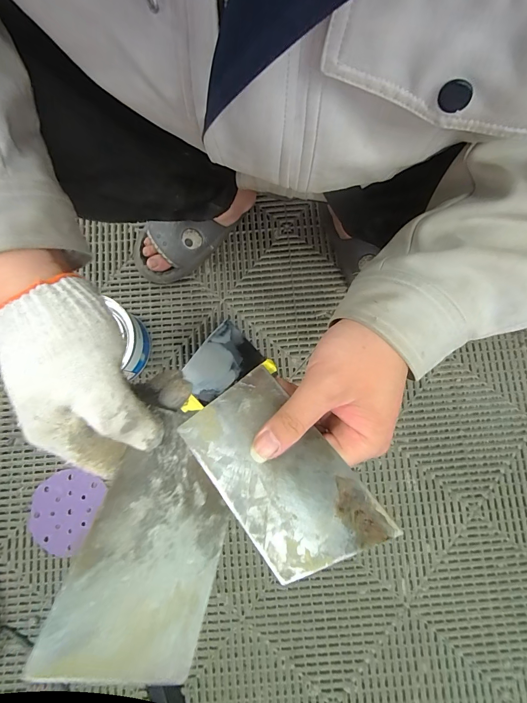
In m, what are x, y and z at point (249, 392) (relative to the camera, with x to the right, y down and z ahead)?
(-0.010, 0.029, 0.239)

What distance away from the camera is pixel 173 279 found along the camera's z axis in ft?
2.174

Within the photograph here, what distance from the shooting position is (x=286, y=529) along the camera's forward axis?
20.6cm

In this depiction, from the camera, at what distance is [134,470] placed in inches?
8.23

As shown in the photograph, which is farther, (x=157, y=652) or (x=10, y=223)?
(x=10, y=223)

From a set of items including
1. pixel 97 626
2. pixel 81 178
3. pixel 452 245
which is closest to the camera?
pixel 97 626

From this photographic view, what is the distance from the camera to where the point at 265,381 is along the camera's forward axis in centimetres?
24.2

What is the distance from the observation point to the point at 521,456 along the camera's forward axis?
1.905 ft

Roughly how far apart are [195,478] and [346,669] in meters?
0.564

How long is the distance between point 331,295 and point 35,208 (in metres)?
0.524

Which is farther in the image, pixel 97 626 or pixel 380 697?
pixel 380 697

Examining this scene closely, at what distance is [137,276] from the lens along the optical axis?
671mm

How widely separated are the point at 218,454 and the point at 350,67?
0.717 ft

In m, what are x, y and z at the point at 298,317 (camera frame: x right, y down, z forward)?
(0.068, -0.066, 0.653)

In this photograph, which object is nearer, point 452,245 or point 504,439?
point 452,245

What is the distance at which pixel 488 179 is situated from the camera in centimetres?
22.5

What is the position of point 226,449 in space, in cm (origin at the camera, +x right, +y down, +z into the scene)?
(-2.5, 6.5, 22.5)

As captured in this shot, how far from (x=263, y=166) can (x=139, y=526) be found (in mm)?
237

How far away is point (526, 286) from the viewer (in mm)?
209

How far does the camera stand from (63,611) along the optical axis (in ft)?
0.545

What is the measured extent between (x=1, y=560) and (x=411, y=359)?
0.727 m

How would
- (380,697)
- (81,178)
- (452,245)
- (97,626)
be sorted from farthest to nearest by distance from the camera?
1. (380,697)
2. (81,178)
3. (452,245)
4. (97,626)

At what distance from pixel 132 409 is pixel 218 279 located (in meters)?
0.505
